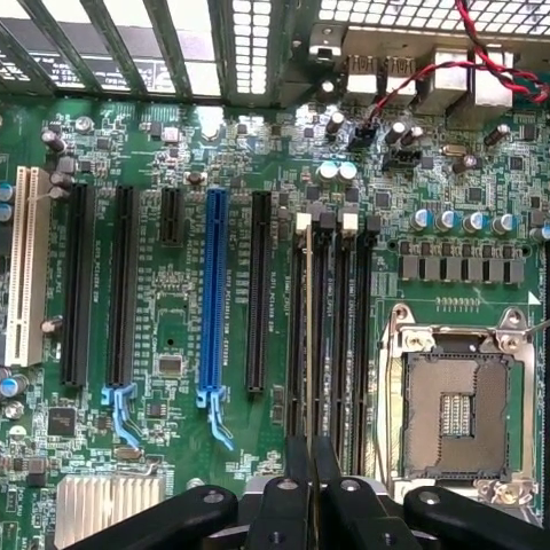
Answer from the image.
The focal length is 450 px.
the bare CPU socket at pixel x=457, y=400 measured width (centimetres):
5
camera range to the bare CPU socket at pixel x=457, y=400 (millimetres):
214
